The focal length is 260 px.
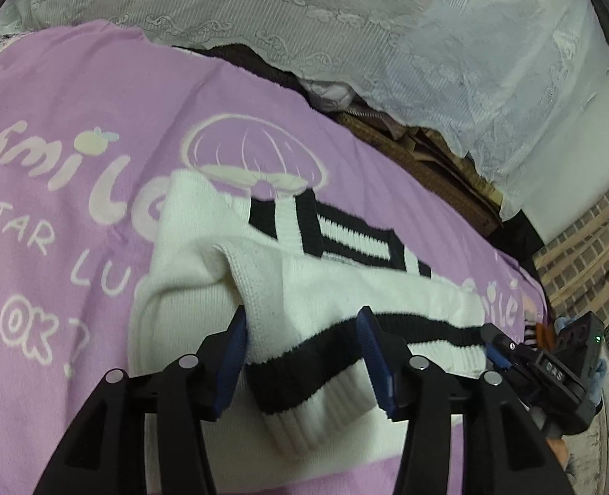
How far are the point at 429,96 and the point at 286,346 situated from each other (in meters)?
0.547

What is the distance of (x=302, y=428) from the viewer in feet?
0.355

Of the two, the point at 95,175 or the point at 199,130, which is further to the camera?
the point at 199,130

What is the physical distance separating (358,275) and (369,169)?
0.184 meters

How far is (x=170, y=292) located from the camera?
0.119 meters

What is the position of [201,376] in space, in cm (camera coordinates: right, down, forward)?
(-3.3, 4.1, 7.1)

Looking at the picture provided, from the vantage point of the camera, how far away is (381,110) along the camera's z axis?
18.37 inches

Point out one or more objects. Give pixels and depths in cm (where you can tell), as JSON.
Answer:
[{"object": "white lacy cover", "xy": [391, 27]}, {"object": "purple blanket", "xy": [75, 111]}, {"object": "small white knit sweater", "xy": [341, 293], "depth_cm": 17.7}]

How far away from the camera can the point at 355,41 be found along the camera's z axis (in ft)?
1.215

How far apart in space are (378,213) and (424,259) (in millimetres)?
86

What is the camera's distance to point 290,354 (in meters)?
0.125

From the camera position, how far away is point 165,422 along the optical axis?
4.9cm

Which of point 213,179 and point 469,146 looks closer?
point 213,179

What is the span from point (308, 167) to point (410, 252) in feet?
0.516

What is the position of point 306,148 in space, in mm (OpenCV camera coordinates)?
(3, -122, 304)

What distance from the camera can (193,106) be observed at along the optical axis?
0.238 m

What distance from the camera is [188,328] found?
11.4cm

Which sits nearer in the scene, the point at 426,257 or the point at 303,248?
the point at 303,248
